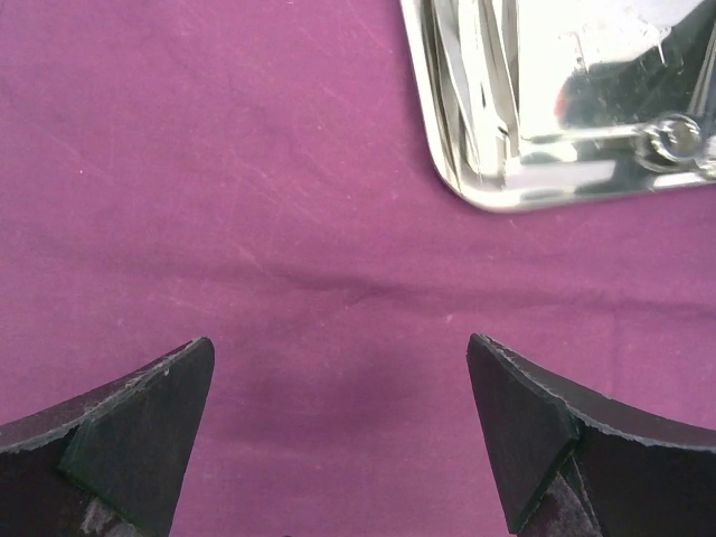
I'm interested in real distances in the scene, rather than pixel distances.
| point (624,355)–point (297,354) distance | 15.9 centimetres |
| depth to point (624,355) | 21.3 centimetres |
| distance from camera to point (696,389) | 21.5 centimetres |
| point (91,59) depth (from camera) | 20.0 centimetres |
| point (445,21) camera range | 22.4 centimetres |
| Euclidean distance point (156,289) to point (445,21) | 19.4 centimetres |
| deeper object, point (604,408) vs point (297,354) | point (297,354) |
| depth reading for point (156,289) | 19.0 centimetres |
